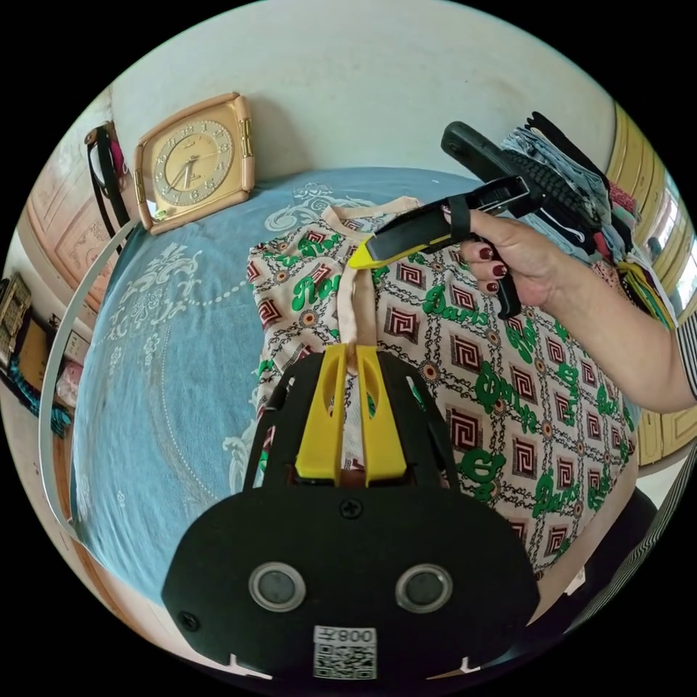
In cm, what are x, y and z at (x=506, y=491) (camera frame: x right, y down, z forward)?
(15.8, 14.1, 14.0)

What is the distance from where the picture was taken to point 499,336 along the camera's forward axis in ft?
0.734

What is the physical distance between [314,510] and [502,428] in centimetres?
21.4

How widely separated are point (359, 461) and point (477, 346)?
7.30 inches

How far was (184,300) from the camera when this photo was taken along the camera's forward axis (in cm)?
25.3

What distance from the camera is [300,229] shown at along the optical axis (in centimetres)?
31.4

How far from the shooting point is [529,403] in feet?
0.599

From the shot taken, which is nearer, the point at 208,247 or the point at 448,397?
the point at 448,397

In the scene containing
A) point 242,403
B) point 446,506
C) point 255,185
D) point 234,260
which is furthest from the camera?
point 255,185

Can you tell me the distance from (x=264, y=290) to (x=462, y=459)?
29.7cm

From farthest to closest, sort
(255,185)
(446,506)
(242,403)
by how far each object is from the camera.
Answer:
(255,185) > (242,403) > (446,506)

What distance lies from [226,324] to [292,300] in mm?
92

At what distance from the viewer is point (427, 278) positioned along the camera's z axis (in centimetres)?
26.5

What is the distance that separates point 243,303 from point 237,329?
4.3 centimetres

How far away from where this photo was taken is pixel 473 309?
0.243 m

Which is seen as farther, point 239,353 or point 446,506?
point 239,353

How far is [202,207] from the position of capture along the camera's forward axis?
0.367 m

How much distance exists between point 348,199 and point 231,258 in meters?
0.280

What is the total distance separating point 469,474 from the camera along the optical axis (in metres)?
0.154

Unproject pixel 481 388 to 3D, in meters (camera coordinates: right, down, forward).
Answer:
(0.141, 0.039, 0.193)

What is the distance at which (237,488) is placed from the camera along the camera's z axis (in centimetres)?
14.7

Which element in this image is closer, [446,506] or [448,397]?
[446,506]

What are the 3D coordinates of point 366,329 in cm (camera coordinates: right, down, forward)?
(1.6, -2.6, 22.5)
